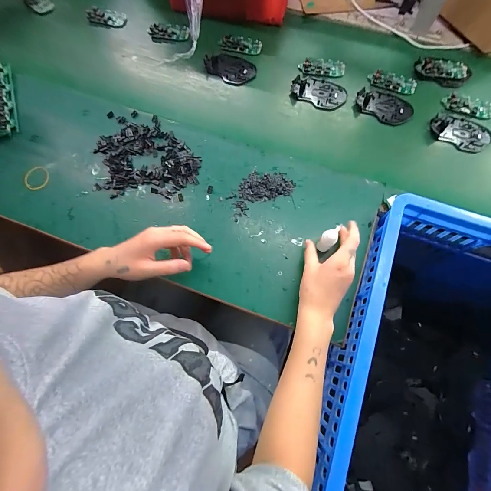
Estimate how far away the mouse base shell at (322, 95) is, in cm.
57.7
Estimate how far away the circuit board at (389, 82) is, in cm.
57.8
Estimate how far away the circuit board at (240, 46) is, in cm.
62.0
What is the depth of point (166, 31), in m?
0.630
